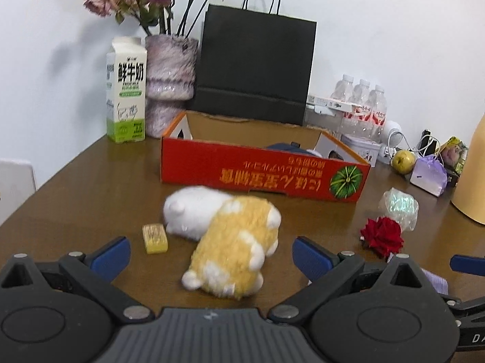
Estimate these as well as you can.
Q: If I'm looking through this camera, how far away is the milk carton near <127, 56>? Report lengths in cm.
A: Somewhere near 45.8 centimetres.
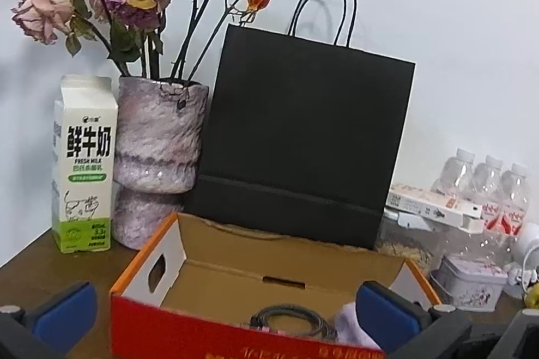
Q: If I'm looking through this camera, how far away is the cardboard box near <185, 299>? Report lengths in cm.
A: Somewhere near 46.5 centimetres.
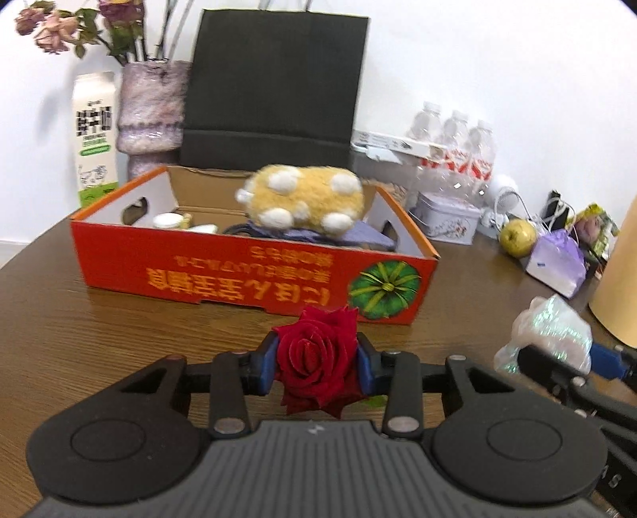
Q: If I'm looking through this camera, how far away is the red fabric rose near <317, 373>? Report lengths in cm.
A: Somewhere near 12.1 centimetres.
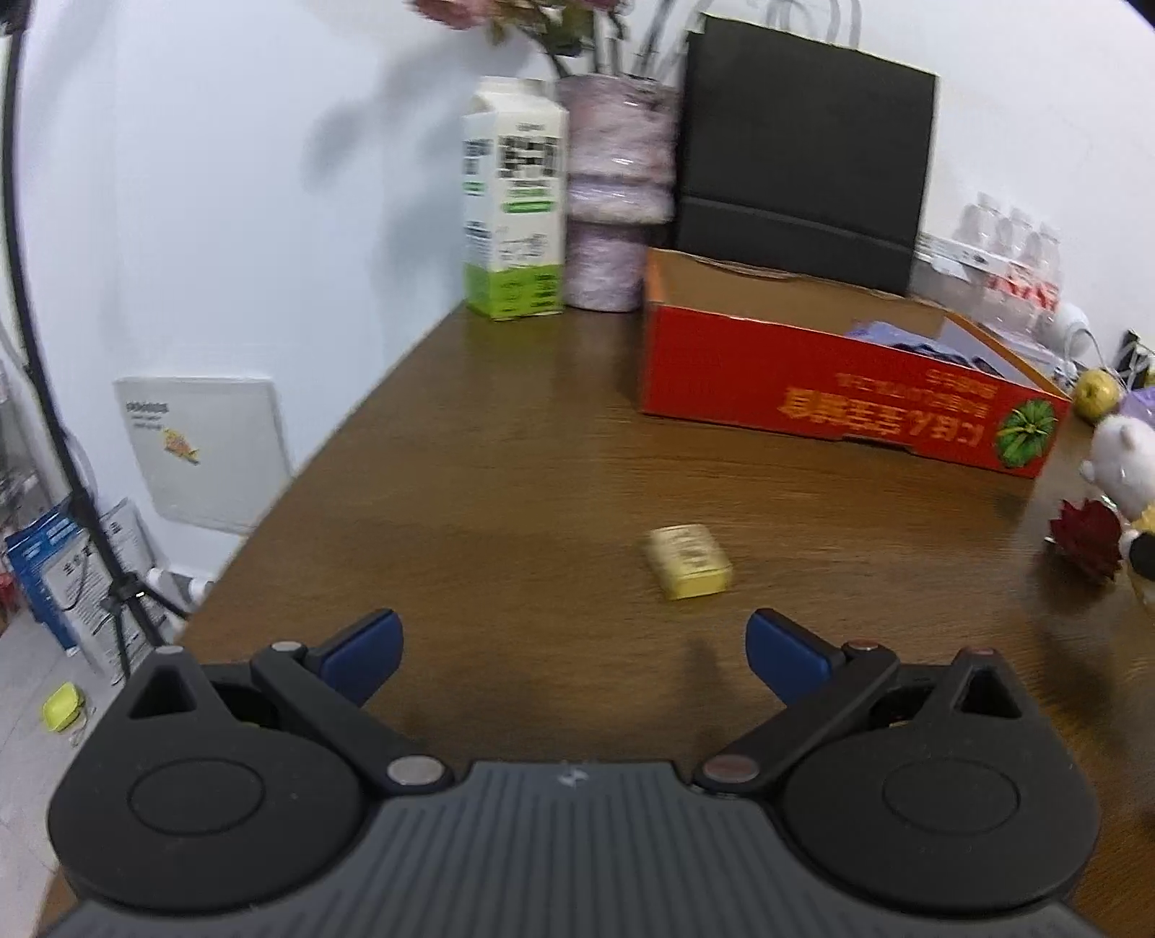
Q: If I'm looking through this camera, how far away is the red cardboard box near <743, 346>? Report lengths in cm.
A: Somewhere near 29.4 centimetres.
